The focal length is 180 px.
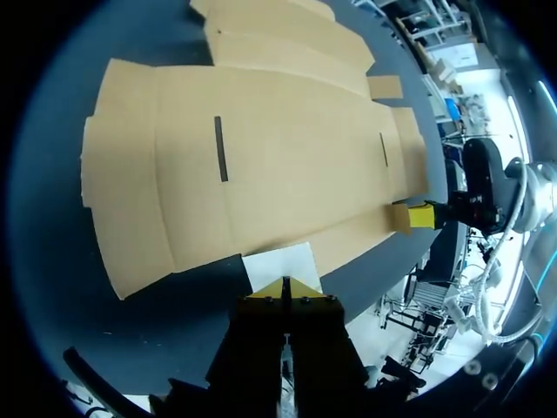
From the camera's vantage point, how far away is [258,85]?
11.4cm

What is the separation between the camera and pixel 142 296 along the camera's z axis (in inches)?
3.15

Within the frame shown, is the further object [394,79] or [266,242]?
[394,79]

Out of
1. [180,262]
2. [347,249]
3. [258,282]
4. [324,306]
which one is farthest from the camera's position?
[347,249]

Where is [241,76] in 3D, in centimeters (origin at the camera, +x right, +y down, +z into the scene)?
(-3.4, -10.5, 10.6)

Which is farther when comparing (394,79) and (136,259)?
(394,79)

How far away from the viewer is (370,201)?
0.183 metres

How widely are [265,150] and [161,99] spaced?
84mm

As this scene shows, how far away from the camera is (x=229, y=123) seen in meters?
0.107

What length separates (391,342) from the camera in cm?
207.7

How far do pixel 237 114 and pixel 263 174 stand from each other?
0.047m

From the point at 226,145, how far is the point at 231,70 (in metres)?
0.065

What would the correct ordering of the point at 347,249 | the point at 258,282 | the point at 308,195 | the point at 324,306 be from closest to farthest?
1. the point at 324,306
2. the point at 258,282
3. the point at 308,195
4. the point at 347,249

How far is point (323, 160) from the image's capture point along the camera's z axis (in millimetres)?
147

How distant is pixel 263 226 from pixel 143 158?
9.1 centimetres

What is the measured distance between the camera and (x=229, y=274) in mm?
111

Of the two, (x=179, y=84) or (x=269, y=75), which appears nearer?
(x=179, y=84)

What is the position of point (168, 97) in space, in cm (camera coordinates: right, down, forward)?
(-7.7, -7.7, 8.2)

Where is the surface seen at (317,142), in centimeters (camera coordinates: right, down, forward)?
(2.6, -6.1, 14.4)

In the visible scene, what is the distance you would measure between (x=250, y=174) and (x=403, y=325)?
2.245m

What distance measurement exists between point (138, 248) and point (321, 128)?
6.50 inches

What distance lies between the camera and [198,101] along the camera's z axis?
0.094m

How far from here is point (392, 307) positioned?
4.587ft
